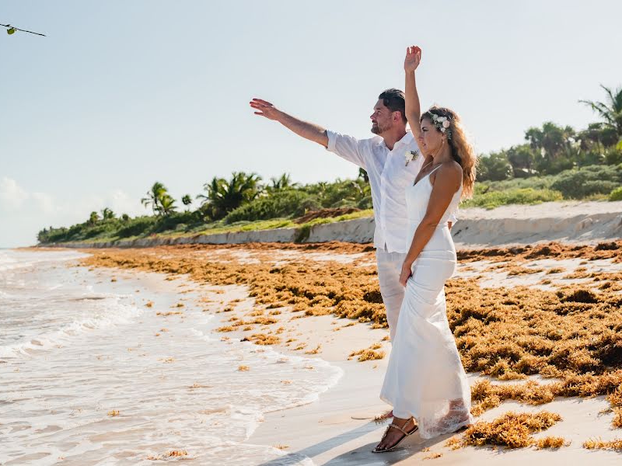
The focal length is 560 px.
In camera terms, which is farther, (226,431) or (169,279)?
(169,279)

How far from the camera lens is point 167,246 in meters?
44.3

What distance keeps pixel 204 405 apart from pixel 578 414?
105 inches

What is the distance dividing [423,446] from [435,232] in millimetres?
1230

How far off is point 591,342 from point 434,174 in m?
2.47

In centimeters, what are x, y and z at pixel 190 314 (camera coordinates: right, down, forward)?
(-208, 142, 962)

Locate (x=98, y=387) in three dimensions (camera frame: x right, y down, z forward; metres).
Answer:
(-1.98, 1.44, 5.16)

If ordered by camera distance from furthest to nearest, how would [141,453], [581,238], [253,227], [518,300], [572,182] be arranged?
[253,227]
[572,182]
[581,238]
[518,300]
[141,453]

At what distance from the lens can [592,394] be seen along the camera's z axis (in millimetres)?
3671

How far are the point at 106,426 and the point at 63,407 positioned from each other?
0.80 meters

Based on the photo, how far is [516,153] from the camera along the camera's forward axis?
180 feet

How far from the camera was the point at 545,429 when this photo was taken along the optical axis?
10.6 feet

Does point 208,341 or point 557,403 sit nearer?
point 557,403

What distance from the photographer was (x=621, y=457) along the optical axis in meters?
2.68

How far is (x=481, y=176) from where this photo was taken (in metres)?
47.7

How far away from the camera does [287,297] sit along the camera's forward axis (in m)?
10.1

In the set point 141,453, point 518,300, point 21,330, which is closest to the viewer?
point 141,453

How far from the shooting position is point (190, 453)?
3.39m

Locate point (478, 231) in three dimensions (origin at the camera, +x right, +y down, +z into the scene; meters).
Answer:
(5.27, -0.06, 17.57)

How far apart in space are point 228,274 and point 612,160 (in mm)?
33699

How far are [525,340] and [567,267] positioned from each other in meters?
5.72

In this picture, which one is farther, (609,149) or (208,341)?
(609,149)

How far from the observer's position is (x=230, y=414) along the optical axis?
164 inches
